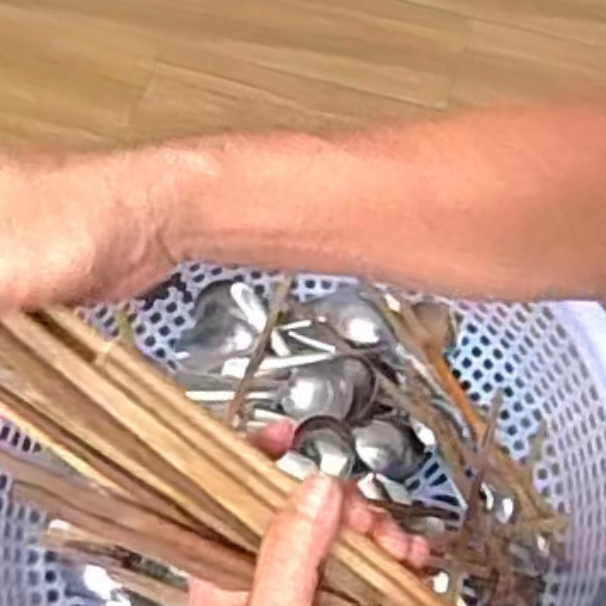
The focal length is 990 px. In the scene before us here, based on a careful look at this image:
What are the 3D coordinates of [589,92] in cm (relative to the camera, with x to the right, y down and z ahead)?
(47.3, -34.7, 157.4)

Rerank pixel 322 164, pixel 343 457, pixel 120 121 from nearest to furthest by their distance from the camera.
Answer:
pixel 322 164 → pixel 343 457 → pixel 120 121

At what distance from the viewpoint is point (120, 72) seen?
1572 mm

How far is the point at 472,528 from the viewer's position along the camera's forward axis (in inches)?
27.33

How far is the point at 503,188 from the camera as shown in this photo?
0.402 metres

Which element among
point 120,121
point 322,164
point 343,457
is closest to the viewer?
point 322,164

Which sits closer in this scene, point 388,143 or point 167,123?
point 388,143

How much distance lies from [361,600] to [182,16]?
1.386 metres

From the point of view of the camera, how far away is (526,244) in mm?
414

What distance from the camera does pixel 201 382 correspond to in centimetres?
73.8

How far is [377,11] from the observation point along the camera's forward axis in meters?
1.626

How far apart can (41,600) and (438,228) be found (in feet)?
1.420

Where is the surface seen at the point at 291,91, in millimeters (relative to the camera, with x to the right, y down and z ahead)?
(-17, -339, 1575)

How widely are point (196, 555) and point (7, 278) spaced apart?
0.133 meters

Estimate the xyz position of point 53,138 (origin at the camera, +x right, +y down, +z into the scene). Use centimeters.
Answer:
(-37.3, -25.0, 153.7)

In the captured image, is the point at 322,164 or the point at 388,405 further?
the point at 388,405

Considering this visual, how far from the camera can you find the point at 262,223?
1.325 feet

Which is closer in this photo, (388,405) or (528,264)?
(528,264)

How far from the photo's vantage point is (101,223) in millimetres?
372

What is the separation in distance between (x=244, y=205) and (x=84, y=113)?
1.224m

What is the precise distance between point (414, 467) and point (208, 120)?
3.191 ft

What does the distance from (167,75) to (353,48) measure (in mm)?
304

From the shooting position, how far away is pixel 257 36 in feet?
5.302
